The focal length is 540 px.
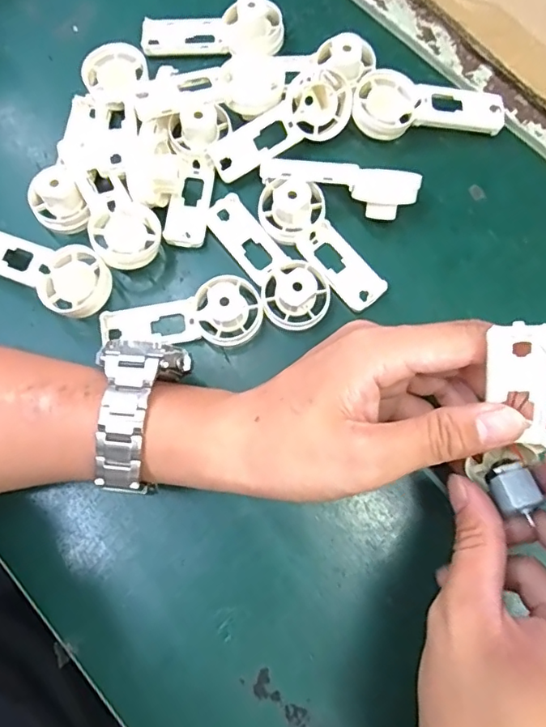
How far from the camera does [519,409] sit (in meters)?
0.218

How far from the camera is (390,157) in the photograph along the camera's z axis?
1.126ft

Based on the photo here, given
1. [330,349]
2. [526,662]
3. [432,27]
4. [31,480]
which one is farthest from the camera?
[432,27]

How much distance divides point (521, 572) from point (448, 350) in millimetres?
105

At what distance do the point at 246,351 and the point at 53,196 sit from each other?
14.6cm

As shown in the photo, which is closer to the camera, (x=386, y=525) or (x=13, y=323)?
(x=386, y=525)

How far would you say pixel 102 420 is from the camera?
0.244m

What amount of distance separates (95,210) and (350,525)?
23.0 centimetres

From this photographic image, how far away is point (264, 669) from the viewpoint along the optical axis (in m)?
0.274

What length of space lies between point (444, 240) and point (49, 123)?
0.265m

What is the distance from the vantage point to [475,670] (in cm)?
19.1

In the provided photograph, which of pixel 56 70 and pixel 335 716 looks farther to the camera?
pixel 56 70

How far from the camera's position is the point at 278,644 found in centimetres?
27.7

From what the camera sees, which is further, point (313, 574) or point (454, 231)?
point (454, 231)

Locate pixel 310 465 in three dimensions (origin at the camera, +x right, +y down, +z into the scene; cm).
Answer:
(1.6, 4.3, 22.2)

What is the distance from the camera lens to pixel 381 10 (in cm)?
37.1

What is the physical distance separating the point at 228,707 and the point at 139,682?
47 millimetres

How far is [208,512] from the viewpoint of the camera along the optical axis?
0.960ft

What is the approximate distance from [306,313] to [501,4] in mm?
251

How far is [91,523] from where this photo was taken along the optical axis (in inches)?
11.57

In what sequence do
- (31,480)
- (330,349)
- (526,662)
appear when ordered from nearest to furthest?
(526,662), (330,349), (31,480)

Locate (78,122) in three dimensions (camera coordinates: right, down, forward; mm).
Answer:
(-123, -152, 338)

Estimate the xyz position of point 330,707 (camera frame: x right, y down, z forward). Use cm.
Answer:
(2.9, 17.3, 26.9)
